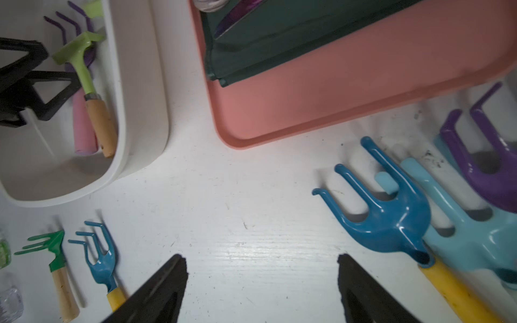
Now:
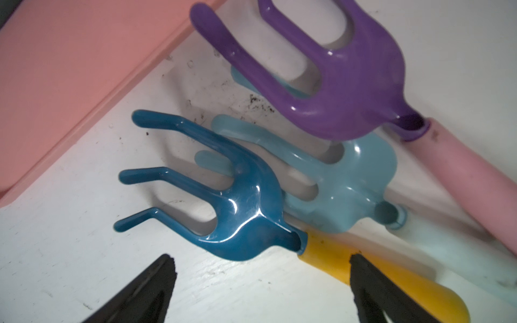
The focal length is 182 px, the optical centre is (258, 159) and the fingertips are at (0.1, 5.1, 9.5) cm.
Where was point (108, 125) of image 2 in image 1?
[319, 129]
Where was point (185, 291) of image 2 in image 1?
[312, 250]
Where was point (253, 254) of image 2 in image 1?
[384, 250]
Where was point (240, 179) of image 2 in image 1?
[398, 199]
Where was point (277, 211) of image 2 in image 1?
[418, 232]
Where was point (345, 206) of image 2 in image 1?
[470, 253]
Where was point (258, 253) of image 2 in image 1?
[387, 251]
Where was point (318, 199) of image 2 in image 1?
[451, 239]
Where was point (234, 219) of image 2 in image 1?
[378, 222]
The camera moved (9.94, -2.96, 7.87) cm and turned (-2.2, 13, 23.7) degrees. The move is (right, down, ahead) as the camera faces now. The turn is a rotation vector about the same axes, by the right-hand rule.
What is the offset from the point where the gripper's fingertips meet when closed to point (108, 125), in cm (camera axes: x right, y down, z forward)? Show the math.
Match in image 1: (319, 129)
Lens distortion: small
Without the rotation = (319, 129) rotated by (2.2, -13, -23.7) degrees = (259, 110)
Disparity in x = 259 − 108 = 151 px
Pixels from centre = 259 − 258 = 1 px
Depth = (focal length × move right − pixels from centre × move ahead) / disparity = (182 × 9.94 − 1 × 7.87) / 151 = (1809.08 − 7.87) / 151 = 1801.21 / 151 = 11.9 cm
Right of the camera ≈ -9.9 cm
Down from the camera ≈ -2.1 cm
Offset = (right, down, depth) − fingertips = (-9.9, -2.1, 11.9) − (0.1, 5.1, 9.5) = (-10.0, -7.2, 2.4) cm
If I closed now, would that point be between the fingertips? no
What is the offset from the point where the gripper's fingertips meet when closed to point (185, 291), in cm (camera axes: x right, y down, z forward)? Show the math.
Match in image 1: (312, 250)
Lens distortion: small
Without the rotation = (312, 250) rotated by (2.2, -13, -23.7) degrees = (298, 218)
Disparity in x = 298 − 185 = 113 px
Pixels from centre = 298 − 258 = 40 px
Depth = (focal length × move right − pixels from centre × move ahead) / disparity = (182 × 9.94 − 40 × 7.87) / 113 = (1809.08 − 314.8) / 113 = 1494.28 / 113 = 13.2 cm
Right of the camera ≈ -5.4 cm
Down from the camera ≈ 8.9 cm
Offset = (right, down, depth) − fingertips = (-5.4, 8.9, 13.2) − (0.1, 5.1, 9.5) = (-5.5, 3.8, 3.7) cm
If I closed now, would that point be between the fingertips? no
